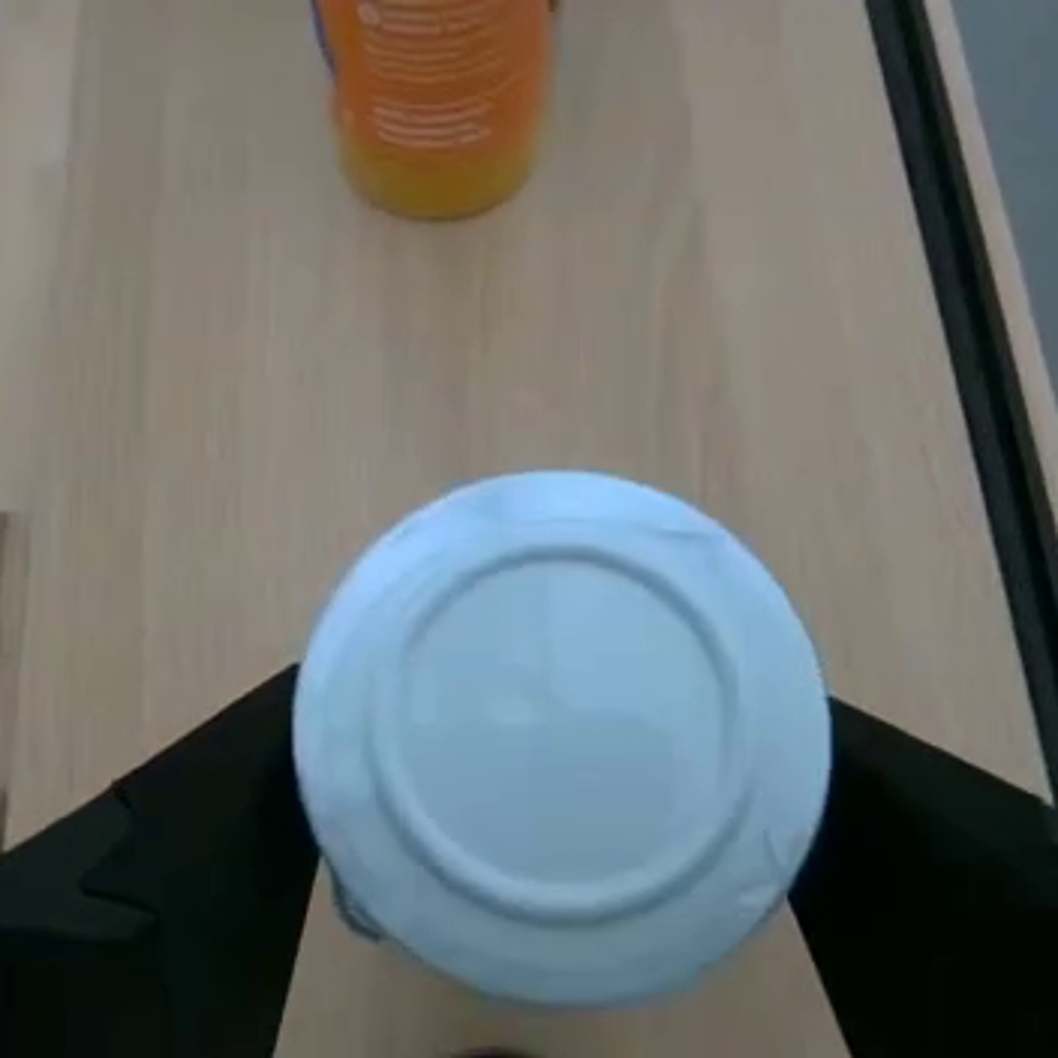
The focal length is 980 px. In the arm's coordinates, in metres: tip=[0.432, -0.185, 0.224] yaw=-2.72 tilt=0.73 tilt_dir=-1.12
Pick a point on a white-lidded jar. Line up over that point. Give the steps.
White-lidded jar: at (563, 731)
Where the gripper would land: (549, 714)
Error right in the picture: about 0.000 m
Error up in the picture: about -0.008 m
Picture right, in the arm's axes = (cos(yaw), sin(yaw)) = (cos(-2.72), sin(-2.72)) = (-0.912, -0.409)
Picture up, in the arm's axes = (-sin(yaw), cos(yaw)) = (0.409, -0.912)
Move = error right * picture right + error up * picture up = 0.000 * (-0.912, -0.409) + (-0.008) * (0.409, -0.912) = (-0.003, 0.007) m
New position = tip + move = (0.432, -0.185) + (-0.003, 0.007) = (0.429, -0.178) m
Distance to move = sqrt((-0.003)^2 + 0.007^2) = 0.008 m
Lined up before the move (within 0.02 m)? 0.008 < 0.02, so yes
